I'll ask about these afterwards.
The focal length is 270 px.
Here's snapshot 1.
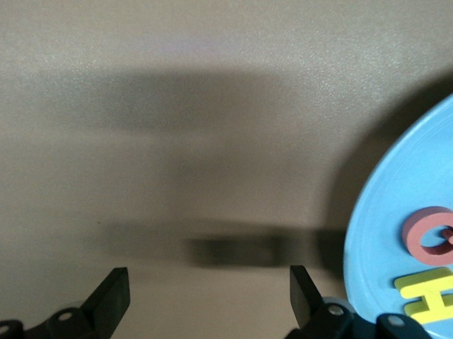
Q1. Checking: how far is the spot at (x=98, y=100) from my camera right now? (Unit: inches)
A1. 6.2

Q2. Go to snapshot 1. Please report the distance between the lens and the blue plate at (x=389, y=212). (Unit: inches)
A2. 5.9

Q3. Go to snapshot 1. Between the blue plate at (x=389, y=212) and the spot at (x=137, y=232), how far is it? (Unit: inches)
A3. 6.0

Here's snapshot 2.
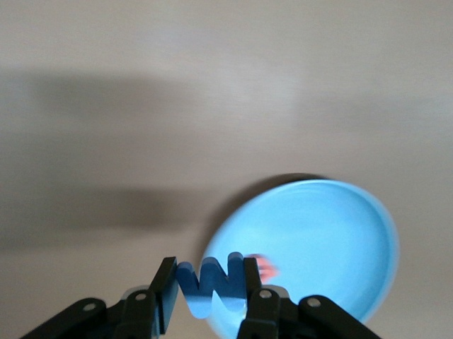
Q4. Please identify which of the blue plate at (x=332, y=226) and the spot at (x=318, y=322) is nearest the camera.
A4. spot at (x=318, y=322)

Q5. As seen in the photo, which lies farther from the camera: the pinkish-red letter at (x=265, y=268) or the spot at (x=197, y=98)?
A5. pinkish-red letter at (x=265, y=268)

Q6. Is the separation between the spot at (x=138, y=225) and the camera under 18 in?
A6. yep

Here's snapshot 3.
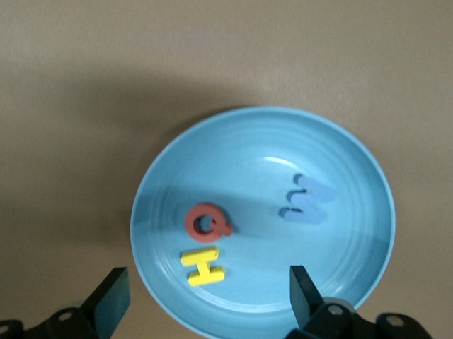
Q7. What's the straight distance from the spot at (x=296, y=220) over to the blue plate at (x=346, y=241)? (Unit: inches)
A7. 1.9

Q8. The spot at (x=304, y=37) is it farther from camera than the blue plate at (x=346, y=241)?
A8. nope

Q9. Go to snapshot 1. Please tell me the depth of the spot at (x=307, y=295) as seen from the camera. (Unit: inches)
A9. 4.6

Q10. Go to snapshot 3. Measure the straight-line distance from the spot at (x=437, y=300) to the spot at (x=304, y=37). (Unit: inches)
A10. 10.1

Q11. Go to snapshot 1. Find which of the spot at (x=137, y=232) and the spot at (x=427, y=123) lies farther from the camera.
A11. spot at (x=137, y=232)

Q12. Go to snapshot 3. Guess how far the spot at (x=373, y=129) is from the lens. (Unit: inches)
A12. 8.2

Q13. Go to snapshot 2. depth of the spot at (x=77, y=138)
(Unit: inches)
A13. 8.7

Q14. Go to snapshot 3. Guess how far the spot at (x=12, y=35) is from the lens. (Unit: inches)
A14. 7.6

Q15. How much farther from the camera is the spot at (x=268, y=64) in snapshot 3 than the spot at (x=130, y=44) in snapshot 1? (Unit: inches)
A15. 2.0

